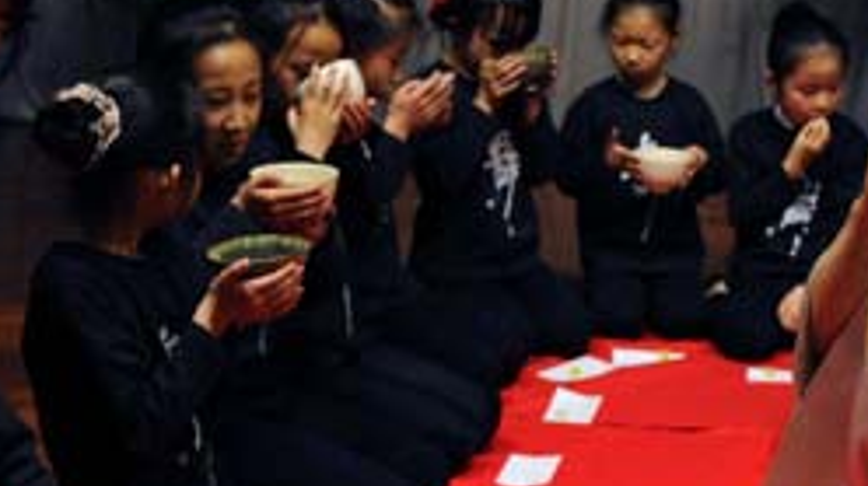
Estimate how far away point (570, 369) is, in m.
4.137
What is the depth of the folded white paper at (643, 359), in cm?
425.4
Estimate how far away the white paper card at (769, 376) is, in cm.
410.2
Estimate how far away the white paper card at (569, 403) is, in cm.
384.8
